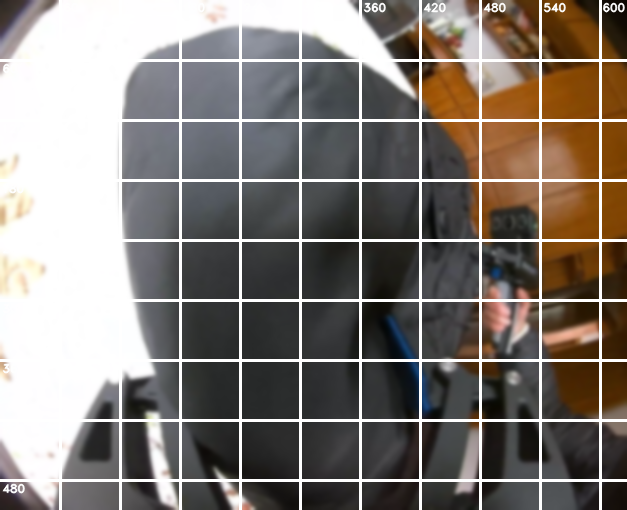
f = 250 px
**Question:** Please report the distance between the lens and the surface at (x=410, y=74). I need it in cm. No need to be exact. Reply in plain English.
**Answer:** Around 115 cm.

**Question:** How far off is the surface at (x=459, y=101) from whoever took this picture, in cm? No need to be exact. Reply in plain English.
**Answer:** 121 cm.

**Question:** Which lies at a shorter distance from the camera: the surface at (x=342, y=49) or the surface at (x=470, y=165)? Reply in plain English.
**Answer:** That's the surface at (x=342, y=49).

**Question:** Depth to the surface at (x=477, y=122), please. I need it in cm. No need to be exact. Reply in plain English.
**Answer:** About 118 cm.

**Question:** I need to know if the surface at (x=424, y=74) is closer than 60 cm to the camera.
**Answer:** No.

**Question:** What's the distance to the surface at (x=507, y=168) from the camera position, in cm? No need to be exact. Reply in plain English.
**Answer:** I'd say 112 cm.

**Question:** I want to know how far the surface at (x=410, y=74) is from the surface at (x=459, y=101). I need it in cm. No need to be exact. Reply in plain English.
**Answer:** That's roughly 40 cm.

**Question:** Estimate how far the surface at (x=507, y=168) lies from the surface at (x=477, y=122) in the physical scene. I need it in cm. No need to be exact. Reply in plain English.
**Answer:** roughly 36 cm

